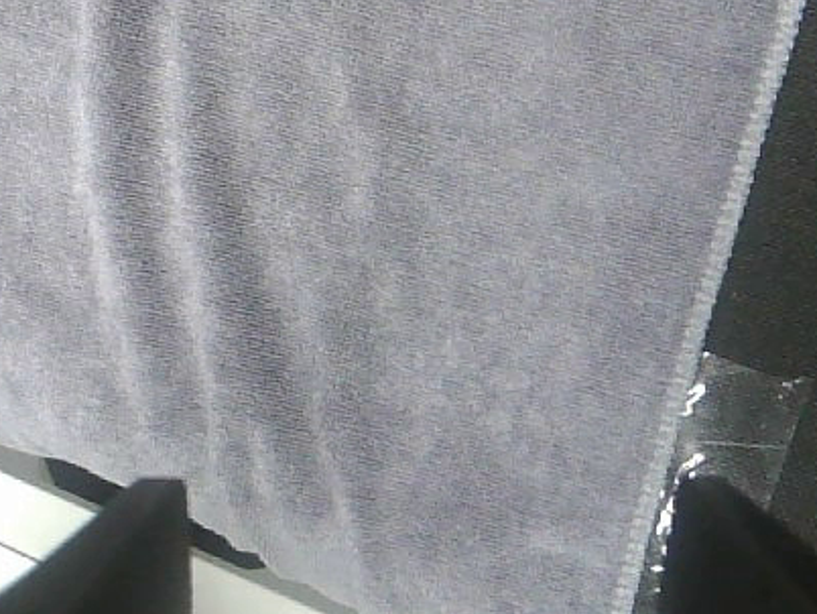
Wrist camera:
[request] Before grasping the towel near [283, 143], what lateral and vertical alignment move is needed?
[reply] Jog 0.036 m left and 0.008 m up.
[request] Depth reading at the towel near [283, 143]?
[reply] The depth is 0.286 m.
